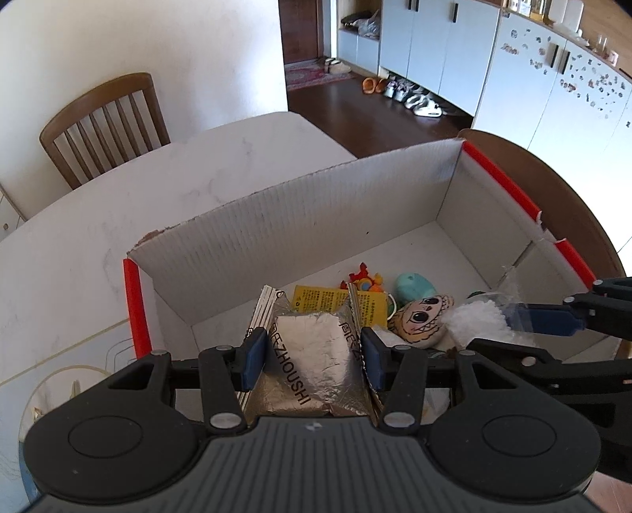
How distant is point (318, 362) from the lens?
0.422ft

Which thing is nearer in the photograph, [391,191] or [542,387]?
[542,387]

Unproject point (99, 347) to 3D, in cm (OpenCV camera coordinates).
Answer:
(-21.6, 8.5, 23.5)

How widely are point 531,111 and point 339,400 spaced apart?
181.1cm

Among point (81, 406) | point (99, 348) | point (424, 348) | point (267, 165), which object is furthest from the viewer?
point (267, 165)

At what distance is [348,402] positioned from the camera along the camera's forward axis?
0.117 meters

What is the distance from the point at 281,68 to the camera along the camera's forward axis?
1.030 m

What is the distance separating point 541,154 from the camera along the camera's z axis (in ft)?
3.997

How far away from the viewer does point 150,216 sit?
1.082ft

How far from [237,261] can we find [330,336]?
109 millimetres

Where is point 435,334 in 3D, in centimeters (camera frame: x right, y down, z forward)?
(8.2, 4.8, 18.4)

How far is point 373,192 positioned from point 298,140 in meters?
0.224

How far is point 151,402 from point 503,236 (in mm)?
265

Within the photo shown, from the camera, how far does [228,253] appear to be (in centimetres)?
20.6

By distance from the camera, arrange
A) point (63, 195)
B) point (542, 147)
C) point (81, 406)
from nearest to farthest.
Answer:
point (81, 406)
point (63, 195)
point (542, 147)

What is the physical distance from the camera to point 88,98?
2.127 feet

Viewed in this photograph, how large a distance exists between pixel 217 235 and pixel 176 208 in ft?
0.607

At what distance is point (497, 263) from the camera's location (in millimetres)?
236

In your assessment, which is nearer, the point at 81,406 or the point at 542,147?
the point at 81,406

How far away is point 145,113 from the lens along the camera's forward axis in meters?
0.826

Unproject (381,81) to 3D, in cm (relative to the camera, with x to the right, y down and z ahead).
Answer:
(56.5, -148.1, 204.1)

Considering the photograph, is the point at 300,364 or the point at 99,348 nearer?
the point at 300,364

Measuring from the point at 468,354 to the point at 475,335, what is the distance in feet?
0.245
